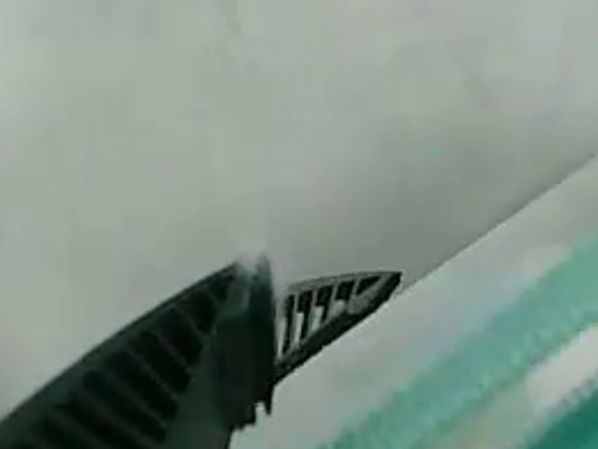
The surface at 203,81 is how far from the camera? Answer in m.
0.306 m
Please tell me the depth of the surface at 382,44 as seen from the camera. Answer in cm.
29.3 cm
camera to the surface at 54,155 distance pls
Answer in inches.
12.5 in
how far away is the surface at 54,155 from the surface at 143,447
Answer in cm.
22.4 cm
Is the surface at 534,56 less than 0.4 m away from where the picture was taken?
yep
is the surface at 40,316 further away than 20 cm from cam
yep
